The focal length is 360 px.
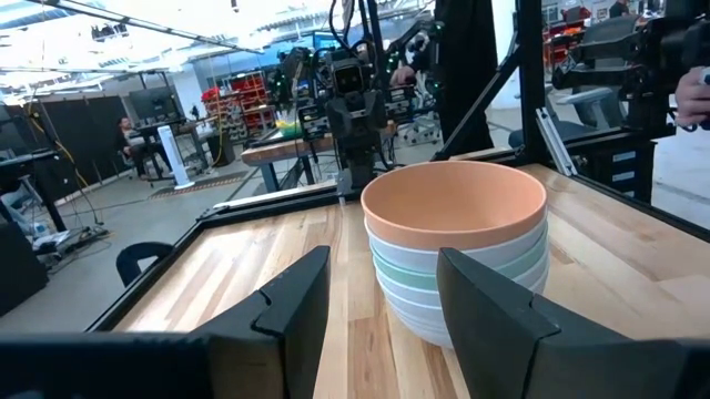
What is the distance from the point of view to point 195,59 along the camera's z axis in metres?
5.040

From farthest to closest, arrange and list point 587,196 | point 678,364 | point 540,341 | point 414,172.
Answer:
point 587,196
point 414,172
point 540,341
point 678,364

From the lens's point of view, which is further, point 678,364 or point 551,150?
point 551,150

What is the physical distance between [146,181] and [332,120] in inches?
232.00

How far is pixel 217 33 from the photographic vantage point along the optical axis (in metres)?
4.933

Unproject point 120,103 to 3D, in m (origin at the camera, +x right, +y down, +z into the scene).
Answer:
(-3.374, -1.410, 5.063)

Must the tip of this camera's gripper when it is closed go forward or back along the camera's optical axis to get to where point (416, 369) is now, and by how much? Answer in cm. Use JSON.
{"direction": "forward", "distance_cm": 20.2}

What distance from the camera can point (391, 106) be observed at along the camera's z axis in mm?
583

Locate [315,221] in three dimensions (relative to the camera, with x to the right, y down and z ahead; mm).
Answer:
(-81, 36, 699)

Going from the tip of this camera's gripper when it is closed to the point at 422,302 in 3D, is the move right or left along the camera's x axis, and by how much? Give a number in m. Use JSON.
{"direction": "right", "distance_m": 0.041}

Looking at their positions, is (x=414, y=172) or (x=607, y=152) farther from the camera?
(x=607, y=152)

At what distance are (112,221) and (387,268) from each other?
5.001 meters

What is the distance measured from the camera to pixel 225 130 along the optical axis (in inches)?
214.14

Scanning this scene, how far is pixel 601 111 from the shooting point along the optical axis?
2004 mm

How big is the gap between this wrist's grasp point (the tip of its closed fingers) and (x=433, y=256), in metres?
0.153

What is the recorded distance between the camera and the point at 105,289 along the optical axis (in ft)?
8.922

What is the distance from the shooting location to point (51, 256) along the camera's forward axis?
11.382ft

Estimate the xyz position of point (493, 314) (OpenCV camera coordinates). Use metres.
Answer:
(0.028, 0.023, 0.073)

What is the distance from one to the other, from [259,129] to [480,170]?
219.36 inches

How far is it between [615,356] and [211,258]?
2.157 feet

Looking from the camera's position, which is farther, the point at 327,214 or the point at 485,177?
the point at 327,214

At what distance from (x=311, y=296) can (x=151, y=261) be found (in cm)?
67.4

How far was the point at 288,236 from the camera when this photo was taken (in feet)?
2.144

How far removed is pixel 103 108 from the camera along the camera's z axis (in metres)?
4.929

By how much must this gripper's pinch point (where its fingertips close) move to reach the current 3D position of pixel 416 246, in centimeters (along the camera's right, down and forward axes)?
(3.2, 1.2, 14.8)

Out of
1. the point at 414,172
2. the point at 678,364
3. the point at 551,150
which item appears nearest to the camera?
the point at 678,364

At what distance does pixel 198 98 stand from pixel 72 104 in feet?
4.926
